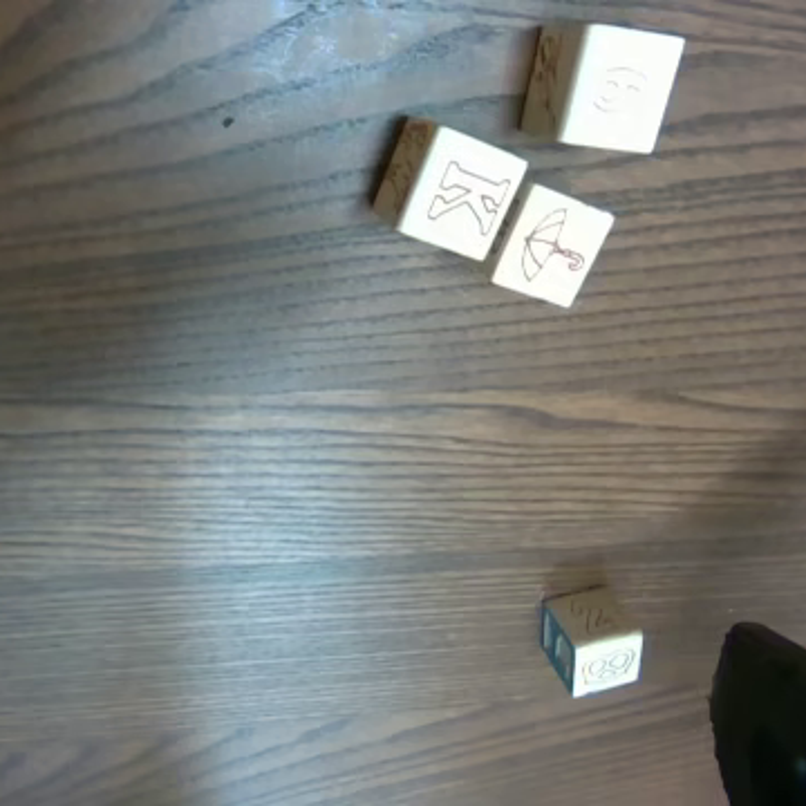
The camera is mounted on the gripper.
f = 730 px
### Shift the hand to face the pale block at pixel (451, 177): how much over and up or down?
right: 1.4 inches; up: 1.6 inches

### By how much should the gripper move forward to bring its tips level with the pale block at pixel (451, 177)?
5.3 inches

